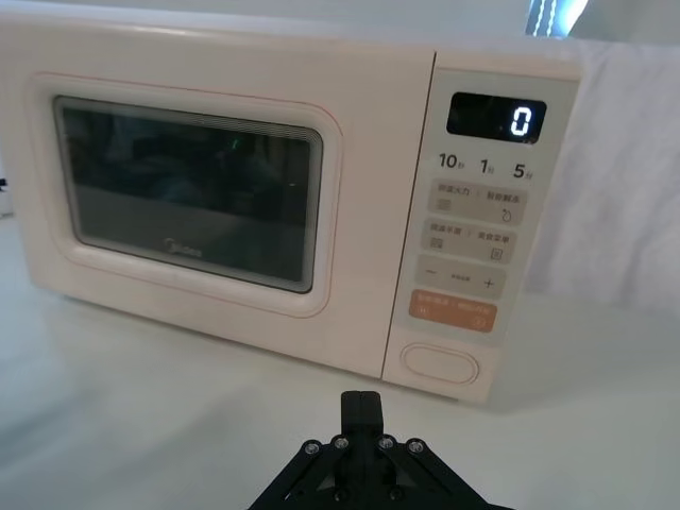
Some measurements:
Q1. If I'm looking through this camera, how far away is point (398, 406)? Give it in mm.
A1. 327 mm

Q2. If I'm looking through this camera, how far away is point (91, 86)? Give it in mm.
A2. 305 mm

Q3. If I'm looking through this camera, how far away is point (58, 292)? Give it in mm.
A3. 406 mm

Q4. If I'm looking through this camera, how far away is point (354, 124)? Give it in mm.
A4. 267 mm

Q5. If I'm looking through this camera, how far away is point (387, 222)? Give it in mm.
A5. 285 mm

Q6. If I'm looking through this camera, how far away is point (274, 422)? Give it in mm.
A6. 301 mm

